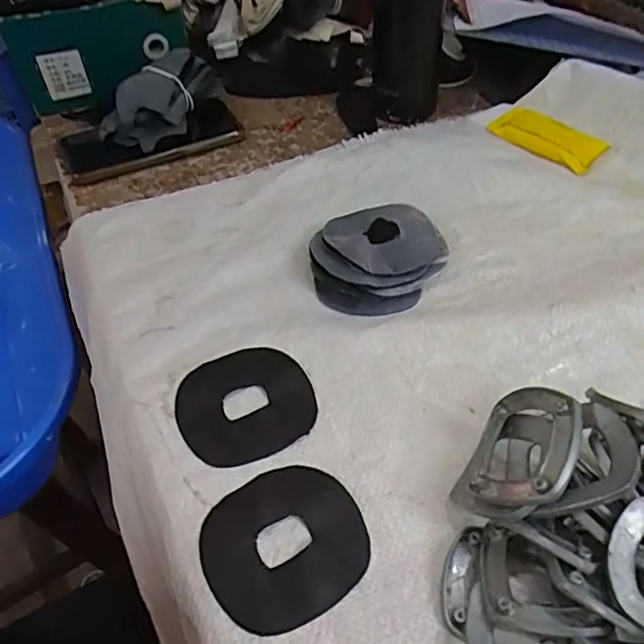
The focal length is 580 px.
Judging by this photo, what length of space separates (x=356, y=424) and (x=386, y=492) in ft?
0.15

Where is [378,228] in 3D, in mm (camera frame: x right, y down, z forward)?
(42, -70, 430)

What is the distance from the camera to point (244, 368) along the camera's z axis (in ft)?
1.21

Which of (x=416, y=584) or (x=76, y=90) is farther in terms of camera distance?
(x=76, y=90)

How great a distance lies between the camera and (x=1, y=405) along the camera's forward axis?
0.66m

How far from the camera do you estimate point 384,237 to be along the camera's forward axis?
42.3cm

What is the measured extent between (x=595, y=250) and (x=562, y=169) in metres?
0.10

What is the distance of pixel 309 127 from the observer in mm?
590

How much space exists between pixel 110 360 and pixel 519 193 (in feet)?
1.15

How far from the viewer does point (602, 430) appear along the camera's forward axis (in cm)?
27.6

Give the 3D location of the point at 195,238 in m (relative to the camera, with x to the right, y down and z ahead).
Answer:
(-0.100, -0.066, 0.459)

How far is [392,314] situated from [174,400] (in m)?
0.16

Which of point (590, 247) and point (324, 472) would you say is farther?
point (590, 247)

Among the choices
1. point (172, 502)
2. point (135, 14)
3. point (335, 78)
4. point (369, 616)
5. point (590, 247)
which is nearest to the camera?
point (369, 616)

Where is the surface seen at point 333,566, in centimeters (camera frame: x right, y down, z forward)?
(0.6, 12.1, 28.7)

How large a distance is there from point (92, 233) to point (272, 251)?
150mm

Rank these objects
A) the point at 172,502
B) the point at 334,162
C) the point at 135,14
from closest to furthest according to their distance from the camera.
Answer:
1. the point at 172,502
2. the point at 334,162
3. the point at 135,14

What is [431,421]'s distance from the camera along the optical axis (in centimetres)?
34.3

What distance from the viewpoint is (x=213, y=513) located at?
1.009 feet

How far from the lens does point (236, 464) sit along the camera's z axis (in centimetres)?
32.6

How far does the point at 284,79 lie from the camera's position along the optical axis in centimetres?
66.2

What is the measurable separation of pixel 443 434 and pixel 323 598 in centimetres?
11.4

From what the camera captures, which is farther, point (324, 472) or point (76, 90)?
point (76, 90)
